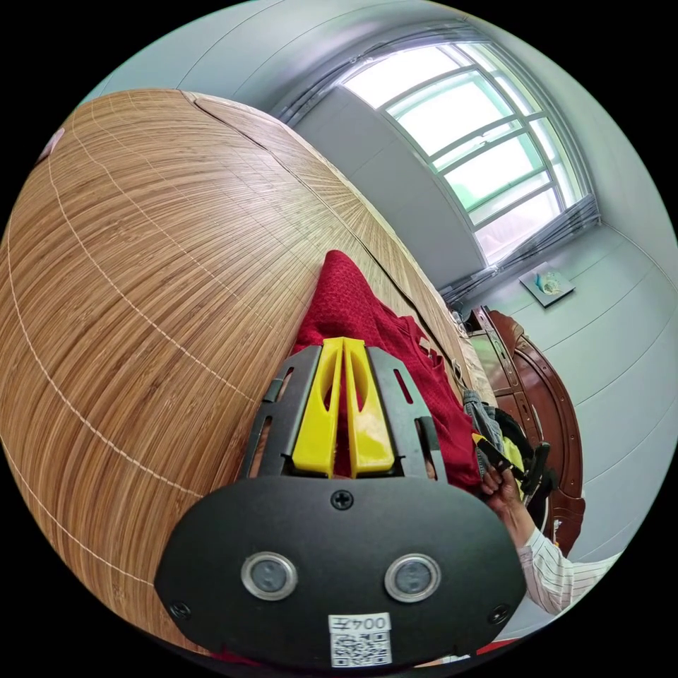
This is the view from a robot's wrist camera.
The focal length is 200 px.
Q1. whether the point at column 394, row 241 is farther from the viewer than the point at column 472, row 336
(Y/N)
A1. N

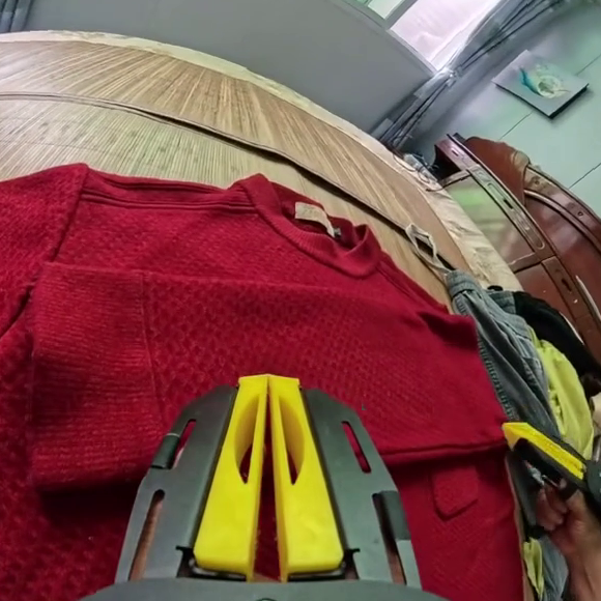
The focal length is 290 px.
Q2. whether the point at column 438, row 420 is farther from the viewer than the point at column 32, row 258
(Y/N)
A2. Y

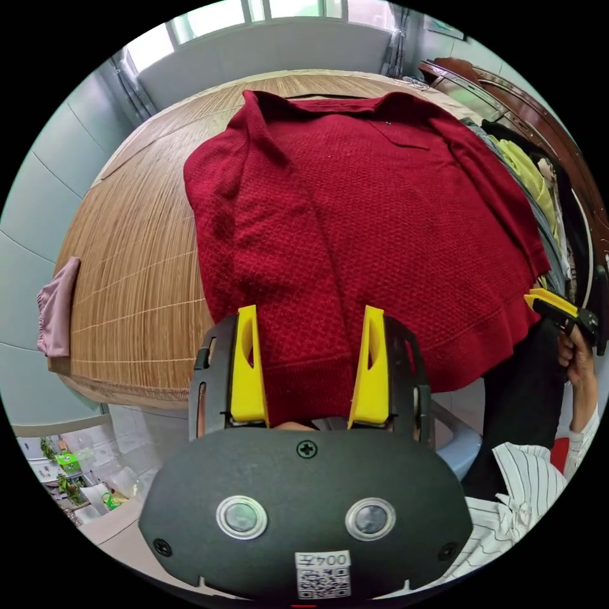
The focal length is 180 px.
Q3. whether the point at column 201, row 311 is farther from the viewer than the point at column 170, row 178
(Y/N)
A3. N

